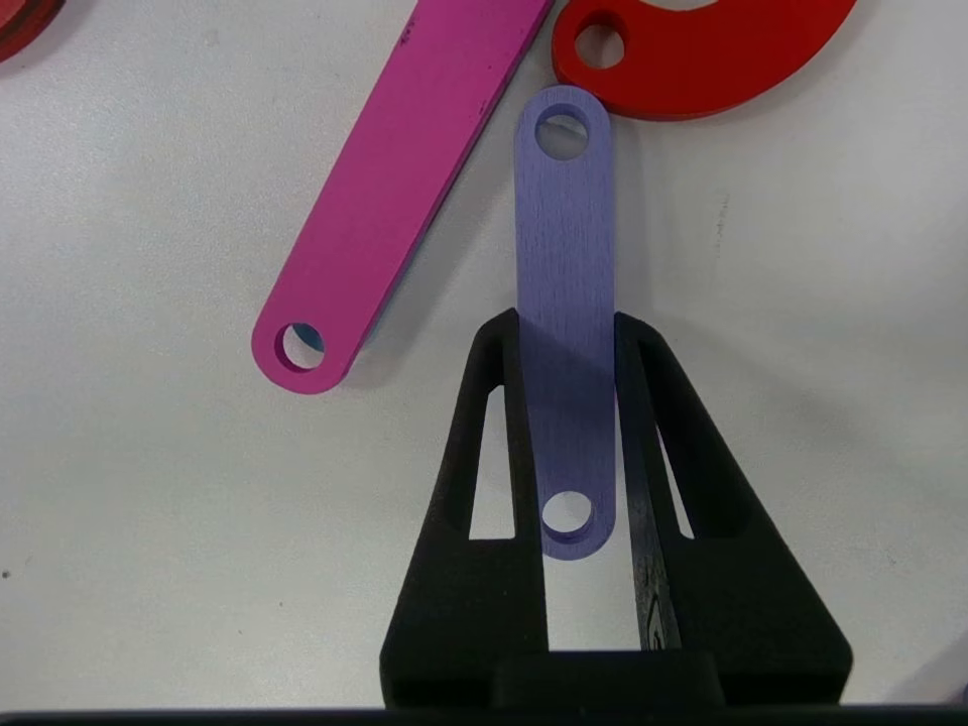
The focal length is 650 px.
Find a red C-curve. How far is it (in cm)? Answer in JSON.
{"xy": [706, 50], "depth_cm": 11.8}
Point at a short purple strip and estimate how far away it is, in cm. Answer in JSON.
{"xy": [564, 232], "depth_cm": 11.3}
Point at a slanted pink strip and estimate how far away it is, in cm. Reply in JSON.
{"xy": [393, 191], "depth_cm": 12.2}
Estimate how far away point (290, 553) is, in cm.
14.5
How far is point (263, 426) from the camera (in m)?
0.14
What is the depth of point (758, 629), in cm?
6.8
